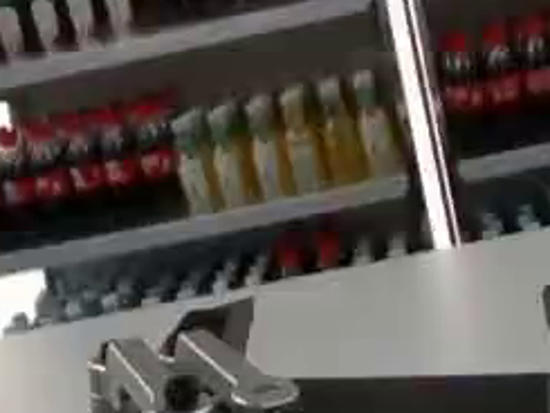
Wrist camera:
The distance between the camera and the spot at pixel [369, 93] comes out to 139 centimeters.
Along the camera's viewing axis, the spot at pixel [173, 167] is 148 centimeters out.
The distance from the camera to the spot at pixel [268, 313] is 61 centimeters.
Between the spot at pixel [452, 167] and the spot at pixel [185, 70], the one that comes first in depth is the spot at pixel [452, 167].
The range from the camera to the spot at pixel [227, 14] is 146 centimeters.
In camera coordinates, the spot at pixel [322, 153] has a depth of 143 centimeters.
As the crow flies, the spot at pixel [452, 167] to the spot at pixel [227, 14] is 53 centimeters.
